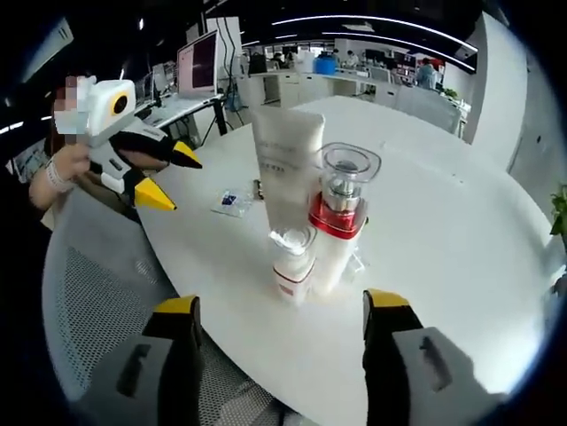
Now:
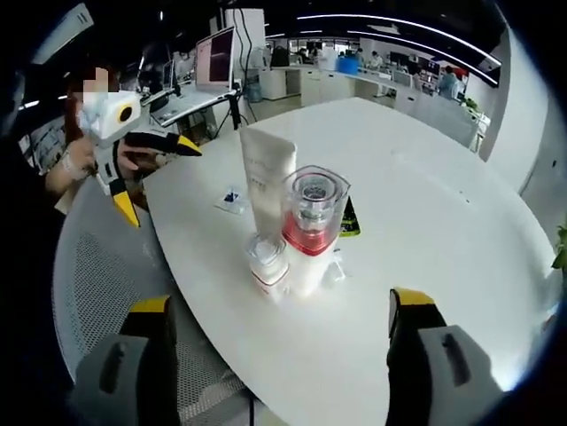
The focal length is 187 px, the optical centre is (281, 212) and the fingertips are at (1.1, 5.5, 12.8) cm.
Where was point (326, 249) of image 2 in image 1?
[359, 231]
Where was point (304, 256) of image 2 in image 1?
[337, 240]
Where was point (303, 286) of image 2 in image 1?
[329, 279]
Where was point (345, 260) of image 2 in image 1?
[362, 249]
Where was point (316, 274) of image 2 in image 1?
[342, 264]
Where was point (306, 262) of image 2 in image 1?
[339, 247]
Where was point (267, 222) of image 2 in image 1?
[287, 212]
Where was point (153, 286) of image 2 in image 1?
[153, 302]
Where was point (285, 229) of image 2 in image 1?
[313, 213]
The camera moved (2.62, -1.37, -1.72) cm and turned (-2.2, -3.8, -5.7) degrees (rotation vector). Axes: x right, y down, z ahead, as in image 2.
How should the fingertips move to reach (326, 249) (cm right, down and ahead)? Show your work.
In image 1: (359, 231)
Lens distortion: small
Without the rotation = (359, 231) rotated by (2.2, 3.8, 5.7) degrees = (372, 233)
Parallax in x = 372 − 326 = 46 px
Pixels from centre = 372 − 281 = 91 px
Depth = (focal length × move right − pixels from centre × move ahead) ÷ parallax = (187 × 2.62 − 91 × (-1.72)) ÷ 46 = (489.94 − (-156.52)) ÷ 46 = 646.46 ÷ 46 = 14.1 cm
Right of the camera ≈ 3.5 cm
Down from the camera ≈ 2.9 cm
Offset = (right, down, depth) − fingertips = (3.5, 2.9, 14.1) − (1.1, 5.5, 12.8) = (2.4, -2.6, 1.3) cm
Would the fingertips close on that exact spot? no
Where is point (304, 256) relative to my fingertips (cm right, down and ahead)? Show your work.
In image 1: (337, 240)
Lens distortion: small
Without the rotation = (337, 240) rotated by (2.2, 3.8, 5.7) degrees = (348, 239)
Parallax in x = 348 − 304 = 44 px
Pixels from centre = 348 − 281 = 67 px
Depth = (focal length × move right − pixels from centre × move ahead) ÷ parallax = (187 × 2.62 − 67 × (-1.72)) ÷ 44 = (489.94 − (-115.24)) ÷ 44 = 605.18 ÷ 44 = 13.8 cm
Right of the camera = (x − centre x) × depth ÷ focal length = (304 − 281) × 13.8 ÷ 187 = 1.7 cm
Down from the camera = (y − centre y) × depth ÷ focal length = (256 − 212) × 13.8 ÷ 187 = 3.2 cm
Offset = (right, down, depth) − fingertips = (1.7, 3.2, 13.8) − (1.1, 5.5, 12.8) = (0.6, -2.3, 1.0) cm
Would the fingertips close on that exact spot? no
